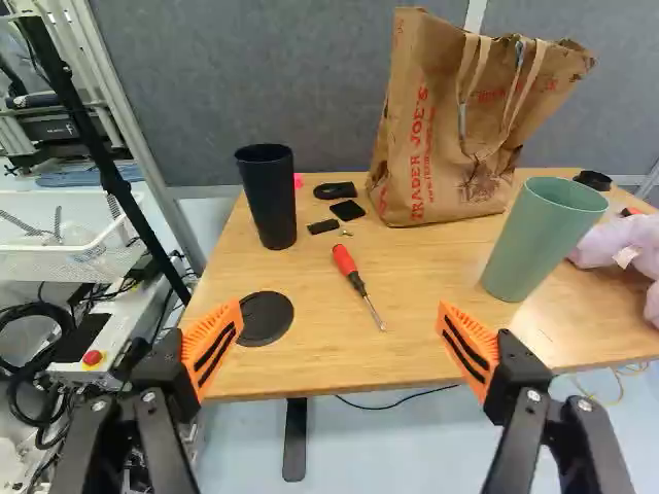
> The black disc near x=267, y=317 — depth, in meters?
Roughly 0.348 m.
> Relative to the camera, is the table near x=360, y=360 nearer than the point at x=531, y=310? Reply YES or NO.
YES.
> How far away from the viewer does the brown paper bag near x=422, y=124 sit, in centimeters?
Roughly 44.0 cm.
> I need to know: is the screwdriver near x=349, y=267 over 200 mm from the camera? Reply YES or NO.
YES.
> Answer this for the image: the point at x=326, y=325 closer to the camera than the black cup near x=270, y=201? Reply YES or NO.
YES.
